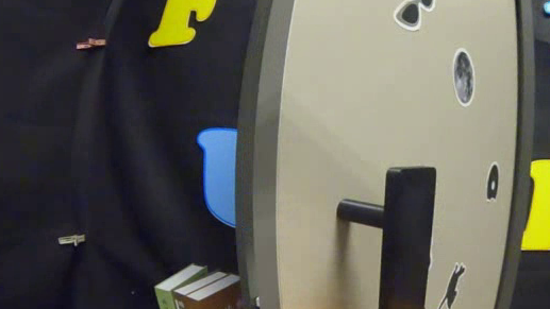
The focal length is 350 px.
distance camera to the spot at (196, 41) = 99.5 centimeters.
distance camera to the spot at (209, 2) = 99.8 centimeters.
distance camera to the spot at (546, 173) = 83.3 centimeters.
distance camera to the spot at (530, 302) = 84.7 centimeters.
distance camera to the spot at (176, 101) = 100.6 centimeters.
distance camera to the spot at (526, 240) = 85.4 centimeters.
